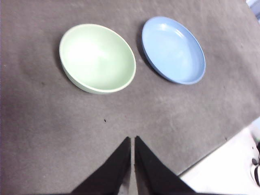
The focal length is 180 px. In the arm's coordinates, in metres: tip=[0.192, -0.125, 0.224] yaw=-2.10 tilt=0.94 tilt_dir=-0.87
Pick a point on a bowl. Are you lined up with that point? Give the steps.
Bowl: pixel (98, 58)
Going straight down, the gripper lands at: (79, 175)
Gap right in the picture ≈ 0.005 m
Gap up in the picture ≈ 0.224 m
Picture right, in the arm's axes = (cos(yaw), sin(yaw)) = (cos(-2.10), sin(-2.10)) = (-0.505, -0.863)
Picture up, in the arm's axes = (-sin(yaw), cos(yaw)) = (0.863, -0.505)
Move = gap right · picture right + gap up · picture up = 0.005 · (-0.505, -0.863) + 0.224 · (0.863, -0.505) = (0.191, -0.117) m
New position = tip + move = (0.192, -0.125) + (0.191, -0.117) = (0.383, -0.242) m
Distance to move = √(0.191² + (-0.117)²) = 0.224 m
Lined up (within 0.02 m)? 0.224 ≥ 0.02, so no
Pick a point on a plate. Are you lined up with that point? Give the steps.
Plate: pixel (173, 49)
Going straight down, the gripper lands at: (79, 175)
Gap right in the picture ≈ 0.208 m
Gap up in the picture ≈ 0.326 m
Picture right, in the arm's axes = (cos(yaw), sin(yaw)) = (cos(-2.10), sin(-2.10)) = (-0.505, -0.863)
Picture up, in the arm's axes = (-sin(yaw), cos(yaw)) = (0.863, -0.505)
Move = gap right · picture right + gap up · picture up = 0.208 · (-0.505, -0.863) + 0.326 · (0.863, -0.505) = (0.176, -0.344) m
New position = tip + move = (0.192, -0.125) + (0.176, -0.344) = (0.368, -0.469) m
Distance to move = √(0.176² + (-0.344)²) = 0.386 m
Lined up (within 0.02 m)? 0.386 ≥ 0.02, so no
